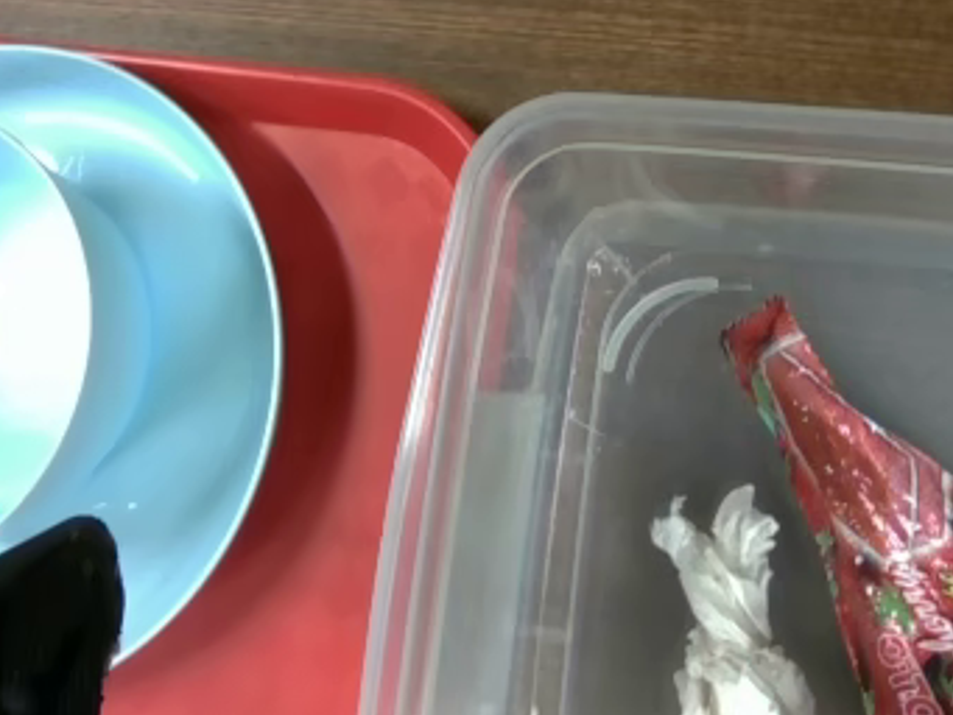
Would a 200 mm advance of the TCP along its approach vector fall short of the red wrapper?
No

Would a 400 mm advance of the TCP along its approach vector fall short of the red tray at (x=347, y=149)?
No

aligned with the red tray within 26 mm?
No

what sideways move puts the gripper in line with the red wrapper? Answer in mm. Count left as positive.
-83

